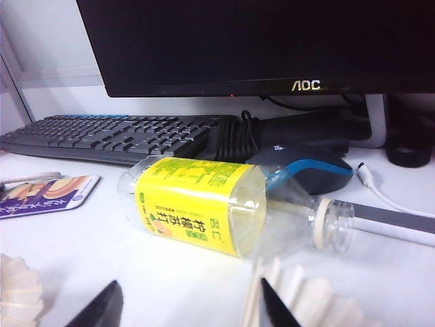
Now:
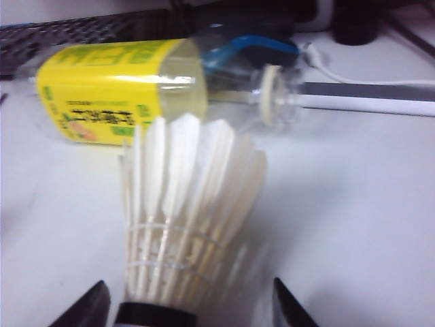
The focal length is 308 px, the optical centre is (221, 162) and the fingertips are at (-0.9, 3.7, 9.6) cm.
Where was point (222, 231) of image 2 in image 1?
out of view
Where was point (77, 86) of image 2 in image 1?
[166, 196]
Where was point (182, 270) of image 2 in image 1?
out of view
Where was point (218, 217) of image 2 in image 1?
out of view
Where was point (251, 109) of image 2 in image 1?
[306, 231]
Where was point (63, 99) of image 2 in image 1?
[153, 203]
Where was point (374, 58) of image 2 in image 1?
[426, 185]
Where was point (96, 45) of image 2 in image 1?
[183, 161]
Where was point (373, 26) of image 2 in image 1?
[427, 151]
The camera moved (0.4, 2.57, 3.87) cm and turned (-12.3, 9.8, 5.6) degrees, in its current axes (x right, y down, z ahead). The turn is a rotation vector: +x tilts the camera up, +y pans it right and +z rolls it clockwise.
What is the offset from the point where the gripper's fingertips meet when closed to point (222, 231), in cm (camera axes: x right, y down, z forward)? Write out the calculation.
In image 1: out of view, so can't triangulate
Estimated depth ≈ 10.5 cm
Right of the camera = (x − centre x) × depth ÷ focal length = (222 − 221) × 10.5 ÷ 308 = 0.0 cm
Down from the camera = (y − centre y) × depth ÷ focal length = (231 − 162) × 10.5 ÷ 308 = 2.4 cm
From the fingertips = (right, down, depth) − fingertips = (0.0, 2.4, 10.5) − (-0.9, 3.7, 9.6) = (0.9, -1.3, 0.9) cm
If I closed now, would that point be between the fingertips? no
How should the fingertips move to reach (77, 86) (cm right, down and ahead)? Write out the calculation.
In image 1: (166, 196)
Lens distortion: small
With the camera's turn undone = (166, 196) rotated by (12.3, -9.8, -5.6) degrees = (110, 138)
Shift in y = 138 − 86 = 52 px
Pixels from centre = 138 − 162 = -24 px
Depth = (focal length × move down − pixels from centre × move ahead) ÷ shift = (308 × 2.57 − (-24) × 3.87) ÷ 52 = (791.56 − (-92.88)) ÷ 52 = 884.44 ÷ 52 = 17.0 cm
Right of the camera = (x − centre x) × depth ÷ focal length = (77 − 221) × 17.0 ÷ 308 = -7.9 cm
Down from the camera = (y − centre y) × depth ÷ focal length = (86 − 162) × 17.0 ÷ 308 = -4.2 cm
From the fingertips = (right, down, depth) − fingertips = (-7.9, -4.2, 17.0) − (-0.9, 3.7, 9.6) = (-7.0, -7.9, 7.4) cm
If I closed now, would that point be between the fingertips? no
